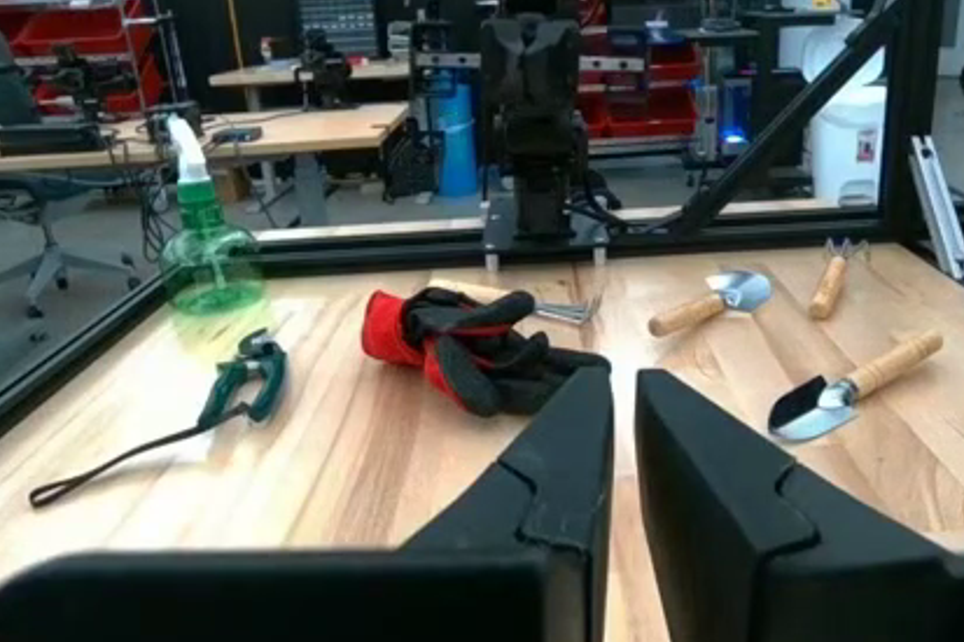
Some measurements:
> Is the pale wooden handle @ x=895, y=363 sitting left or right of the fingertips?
That's right.
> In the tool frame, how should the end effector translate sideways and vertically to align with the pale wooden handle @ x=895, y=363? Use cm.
It's 20.8 cm right and 16.3 cm down in the gripper's frame.
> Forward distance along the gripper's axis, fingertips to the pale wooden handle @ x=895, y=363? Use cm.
The pale wooden handle @ x=895, y=363: 34.5 cm.
